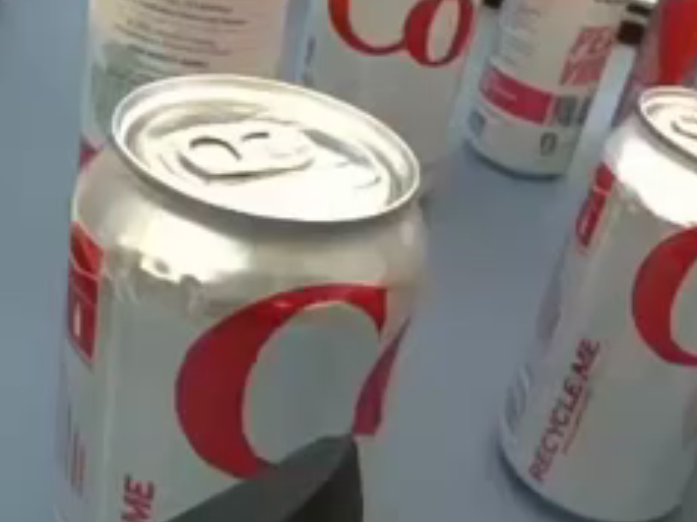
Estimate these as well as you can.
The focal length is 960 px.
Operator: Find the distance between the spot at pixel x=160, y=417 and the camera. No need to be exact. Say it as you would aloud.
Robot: eighteen centimetres
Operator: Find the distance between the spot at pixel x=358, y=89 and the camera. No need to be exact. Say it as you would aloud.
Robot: thirty-nine centimetres
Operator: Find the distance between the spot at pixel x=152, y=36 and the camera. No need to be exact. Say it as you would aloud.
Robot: thirty centimetres
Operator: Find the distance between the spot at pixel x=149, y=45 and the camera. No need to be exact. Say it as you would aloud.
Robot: thirty centimetres
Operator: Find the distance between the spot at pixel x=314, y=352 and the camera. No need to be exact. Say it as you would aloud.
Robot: seventeen centimetres
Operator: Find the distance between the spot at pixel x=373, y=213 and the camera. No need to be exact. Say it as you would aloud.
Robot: sixteen centimetres
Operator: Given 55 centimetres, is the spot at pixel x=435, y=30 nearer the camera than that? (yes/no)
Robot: yes
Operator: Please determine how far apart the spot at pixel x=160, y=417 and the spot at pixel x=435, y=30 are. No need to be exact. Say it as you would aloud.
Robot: twenty-five centimetres
